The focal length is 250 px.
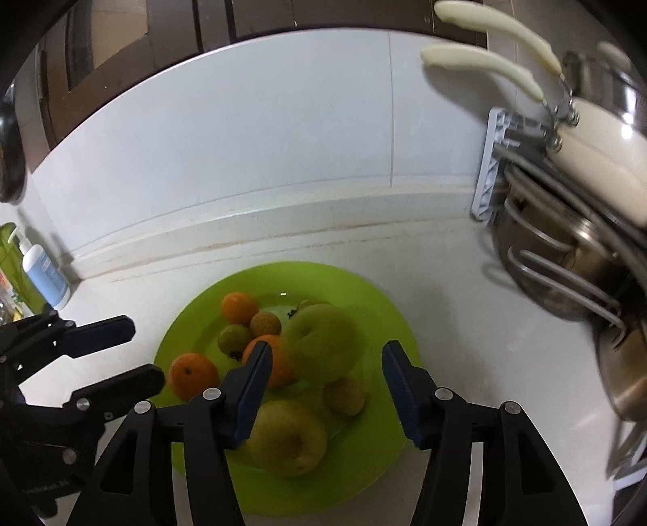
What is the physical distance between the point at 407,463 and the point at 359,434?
0.04 m

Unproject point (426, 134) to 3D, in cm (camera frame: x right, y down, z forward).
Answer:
(12.0, -17.3, 24.6)

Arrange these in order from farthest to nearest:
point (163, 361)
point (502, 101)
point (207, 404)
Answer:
point (502, 101)
point (163, 361)
point (207, 404)

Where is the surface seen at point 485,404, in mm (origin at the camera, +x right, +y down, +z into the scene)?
(124, 99, 147)

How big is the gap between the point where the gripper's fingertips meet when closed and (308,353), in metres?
0.01

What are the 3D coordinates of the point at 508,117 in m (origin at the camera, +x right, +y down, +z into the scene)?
(0.212, -0.188, 0.186)

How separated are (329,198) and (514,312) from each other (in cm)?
24.7

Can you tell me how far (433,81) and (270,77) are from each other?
7.04 inches

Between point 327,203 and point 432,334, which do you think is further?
point 327,203

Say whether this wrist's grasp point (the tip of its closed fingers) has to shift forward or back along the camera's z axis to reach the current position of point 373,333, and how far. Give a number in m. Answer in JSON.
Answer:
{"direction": "forward", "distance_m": 0.062}

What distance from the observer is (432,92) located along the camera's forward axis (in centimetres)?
20.7

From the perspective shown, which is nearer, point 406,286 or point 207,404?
point 207,404

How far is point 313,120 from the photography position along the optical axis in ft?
0.76

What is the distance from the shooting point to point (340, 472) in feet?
0.39

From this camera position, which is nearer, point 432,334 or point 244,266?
point 432,334

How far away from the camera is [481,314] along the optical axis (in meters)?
0.21

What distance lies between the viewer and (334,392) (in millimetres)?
147

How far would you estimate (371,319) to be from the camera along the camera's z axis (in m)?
0.20

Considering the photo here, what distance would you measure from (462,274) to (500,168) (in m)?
0.15

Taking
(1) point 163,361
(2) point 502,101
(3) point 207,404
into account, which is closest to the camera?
(3) point 207,404

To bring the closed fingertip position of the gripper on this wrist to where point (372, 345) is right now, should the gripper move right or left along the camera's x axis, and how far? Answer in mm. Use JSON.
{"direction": "right", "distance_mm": 34}

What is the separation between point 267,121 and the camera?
0.23 m

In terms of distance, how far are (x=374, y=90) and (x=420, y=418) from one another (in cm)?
28.5

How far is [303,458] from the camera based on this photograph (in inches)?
4.07

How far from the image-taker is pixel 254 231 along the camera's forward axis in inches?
12.06

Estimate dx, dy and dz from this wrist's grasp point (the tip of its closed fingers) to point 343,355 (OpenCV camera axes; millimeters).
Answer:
(8, 8, 8)

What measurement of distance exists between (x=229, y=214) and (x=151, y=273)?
0.492 ft
